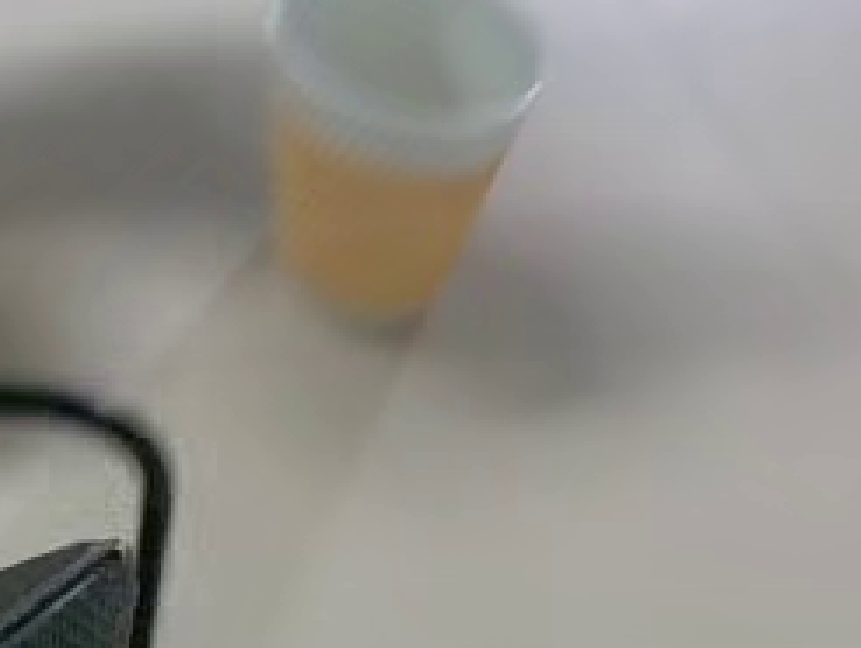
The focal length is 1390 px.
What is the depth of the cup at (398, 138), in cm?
35.6
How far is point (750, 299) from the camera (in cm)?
45.3
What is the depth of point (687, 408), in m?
0.42
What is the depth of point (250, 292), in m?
0.40
